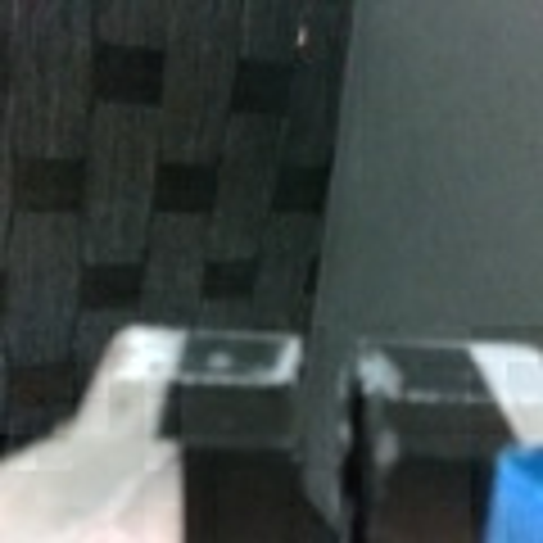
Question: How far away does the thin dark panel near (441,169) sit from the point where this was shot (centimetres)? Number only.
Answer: 20.7

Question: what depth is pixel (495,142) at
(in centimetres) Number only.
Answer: 18.7

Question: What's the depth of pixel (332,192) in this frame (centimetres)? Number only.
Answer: 26.5

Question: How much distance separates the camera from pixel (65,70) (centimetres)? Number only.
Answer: 33.2

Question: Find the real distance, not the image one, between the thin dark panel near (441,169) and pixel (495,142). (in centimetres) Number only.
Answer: 2.3

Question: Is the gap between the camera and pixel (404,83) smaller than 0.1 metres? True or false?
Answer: false

